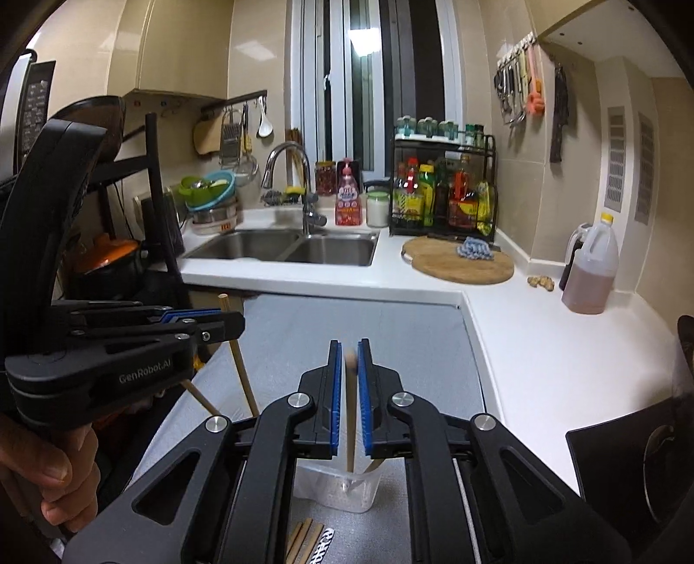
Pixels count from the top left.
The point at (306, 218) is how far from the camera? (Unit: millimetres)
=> 1033
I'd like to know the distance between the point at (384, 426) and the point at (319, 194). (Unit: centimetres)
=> 116.1
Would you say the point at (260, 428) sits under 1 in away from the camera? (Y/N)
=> N.
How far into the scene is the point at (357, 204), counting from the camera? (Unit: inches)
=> 42.2
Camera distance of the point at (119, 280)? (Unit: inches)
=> 21.1
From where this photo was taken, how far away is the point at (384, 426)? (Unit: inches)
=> 2.8
